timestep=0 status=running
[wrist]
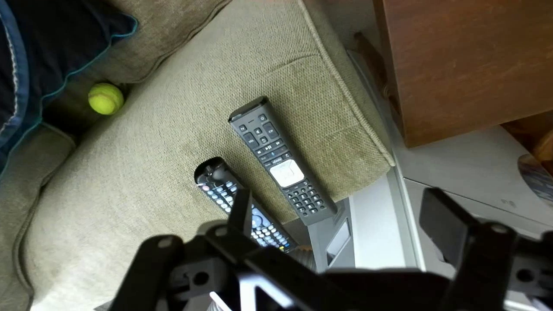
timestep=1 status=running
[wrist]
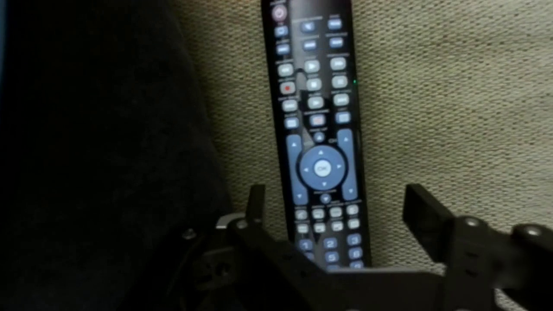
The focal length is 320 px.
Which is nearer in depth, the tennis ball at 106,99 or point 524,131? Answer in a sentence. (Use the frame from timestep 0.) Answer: Of the tennis ball at 106,99 and point 524,131, nearest the camera position is the tennis ball at 106,99.
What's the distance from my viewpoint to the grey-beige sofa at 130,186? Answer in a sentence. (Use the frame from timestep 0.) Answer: Relative to the camera, the grey-beige sofa at 130,186 sits at a depth of 18.7 in.
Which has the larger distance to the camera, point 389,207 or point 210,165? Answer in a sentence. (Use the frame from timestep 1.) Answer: Of point 389,207 and point 210,165, the one with the larger depth is point 389,207.
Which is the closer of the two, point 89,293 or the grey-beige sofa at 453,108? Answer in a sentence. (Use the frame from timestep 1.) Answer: Between point 89,293 and the grey-beige sofa at 453,108, the one closer to the camera is point 89,293.
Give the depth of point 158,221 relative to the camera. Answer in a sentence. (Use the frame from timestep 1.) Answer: The depth of point 158,221 is 4.3 in.
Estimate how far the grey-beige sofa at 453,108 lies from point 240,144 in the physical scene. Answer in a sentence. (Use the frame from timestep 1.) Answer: The distance from point 240,144 to the grey-beige sofa at 453,108 is 5.2 in.
